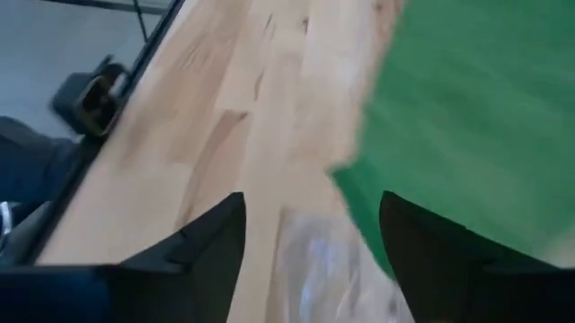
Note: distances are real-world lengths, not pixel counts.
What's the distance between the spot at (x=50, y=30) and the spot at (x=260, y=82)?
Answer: Around 1.916 m.
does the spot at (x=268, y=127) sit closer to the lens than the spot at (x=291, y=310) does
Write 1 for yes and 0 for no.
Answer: 0
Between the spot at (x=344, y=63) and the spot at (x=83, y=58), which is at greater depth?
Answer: That's the spot at (x=83, y=58).
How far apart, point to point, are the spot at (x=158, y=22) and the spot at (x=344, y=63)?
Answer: About 0.264 m apart.
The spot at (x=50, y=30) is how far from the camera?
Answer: About 1.613 m.
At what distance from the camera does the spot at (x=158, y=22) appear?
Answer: Around 0.403 m.
